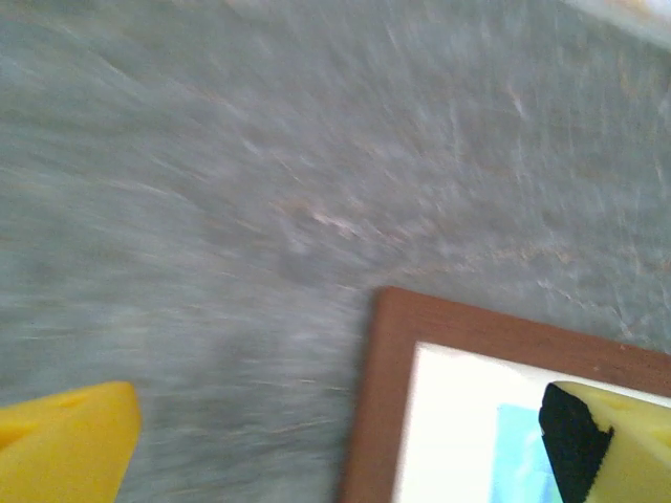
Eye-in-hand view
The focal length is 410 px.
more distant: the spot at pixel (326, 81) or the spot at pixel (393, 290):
the spot at pixel (326, 81)
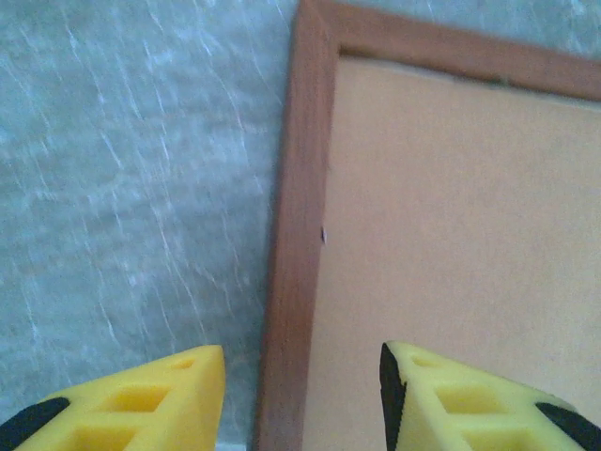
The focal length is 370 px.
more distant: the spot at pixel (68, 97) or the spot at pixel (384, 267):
the spot at pixel (384, 267)
